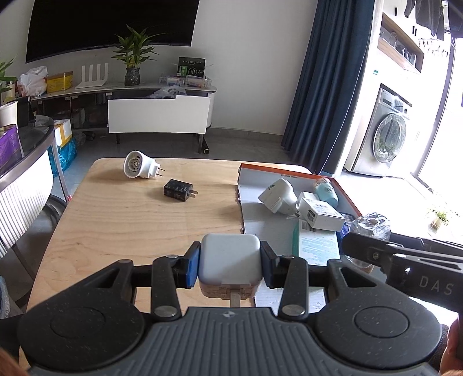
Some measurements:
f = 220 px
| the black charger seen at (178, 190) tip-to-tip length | 6.1 cm |
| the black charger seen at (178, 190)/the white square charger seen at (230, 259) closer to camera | the white square charger |
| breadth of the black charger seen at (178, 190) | 3.6 cm |
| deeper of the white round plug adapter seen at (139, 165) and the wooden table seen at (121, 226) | the white round plug adapter |
